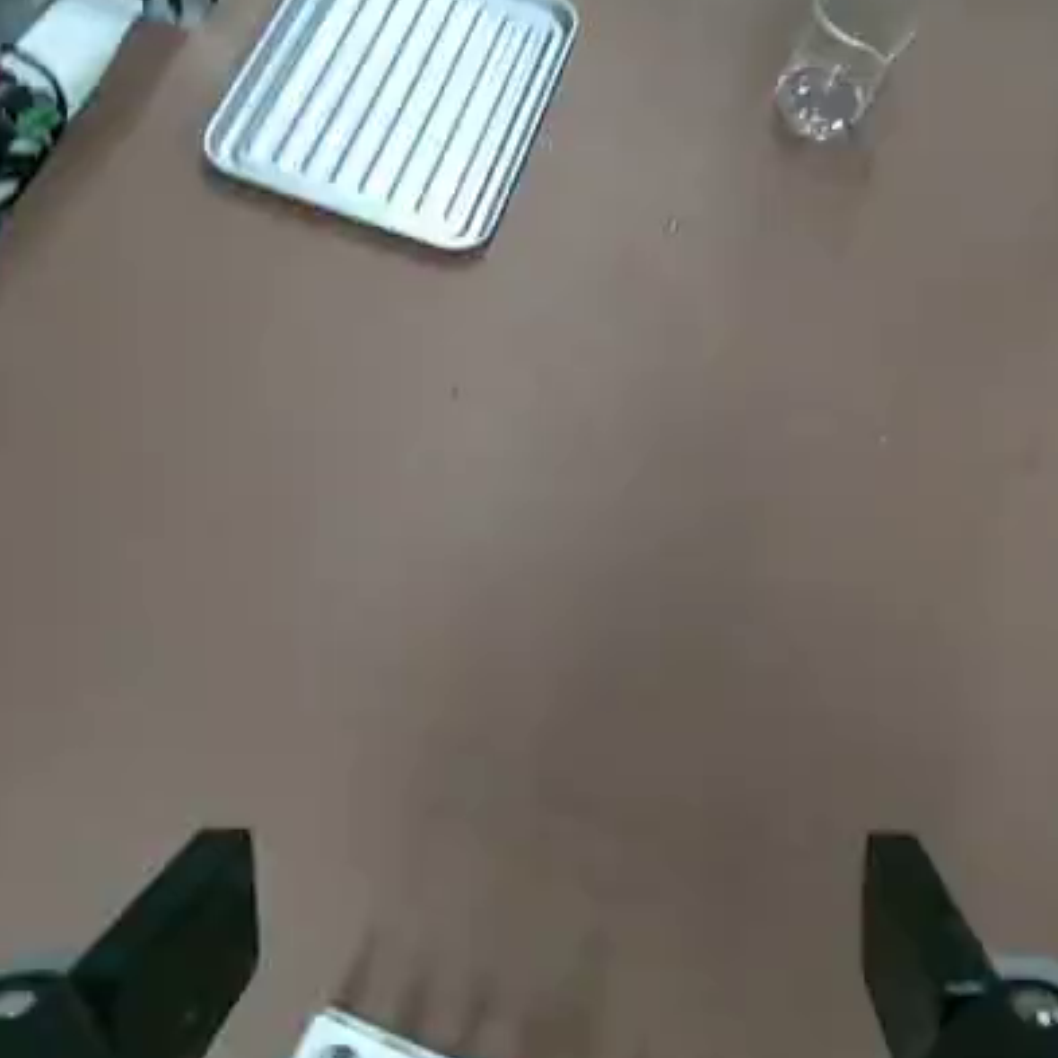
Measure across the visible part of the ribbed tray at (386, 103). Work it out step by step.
Actual size ≈ 20.1 cm
Edge pixels: (264, 34), (532, 138)
Size in pixels = √((532 - 264)² + (138 - 34)²) = 287 px
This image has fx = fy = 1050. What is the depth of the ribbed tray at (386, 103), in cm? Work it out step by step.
Distance from the camera = focal length · actual size / size in pixels = 1050 · 20.1 / 287 = 73.5 cm
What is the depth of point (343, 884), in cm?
53.6
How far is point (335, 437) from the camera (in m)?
0.63
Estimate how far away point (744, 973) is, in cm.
55.9
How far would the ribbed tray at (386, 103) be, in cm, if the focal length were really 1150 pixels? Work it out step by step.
Distance from the camera = focal length · actual size / size in pixels = 1150 · 20.1 / 287 = 80.5 cm
